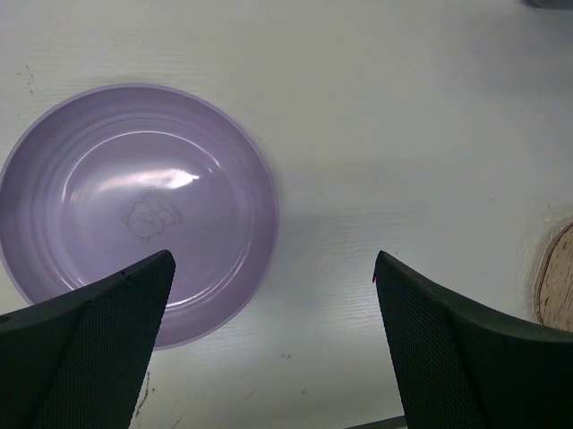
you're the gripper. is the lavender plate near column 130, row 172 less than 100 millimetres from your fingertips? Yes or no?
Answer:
no
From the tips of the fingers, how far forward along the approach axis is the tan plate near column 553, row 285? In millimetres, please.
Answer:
98 millimetres
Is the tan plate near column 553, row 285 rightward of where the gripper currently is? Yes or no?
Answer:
yes
